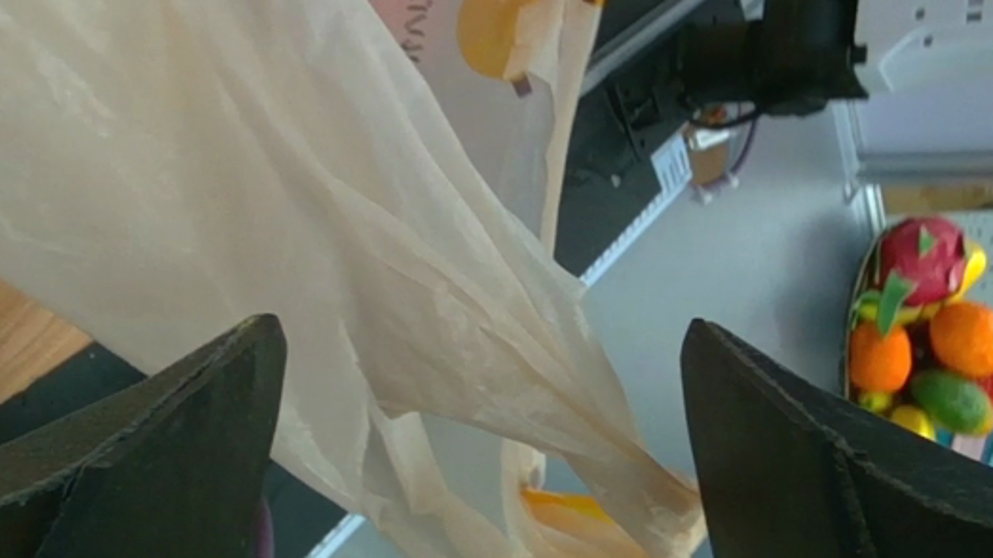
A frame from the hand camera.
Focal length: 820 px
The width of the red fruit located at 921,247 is 9 centimeters.
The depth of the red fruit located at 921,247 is 85 centimeters.
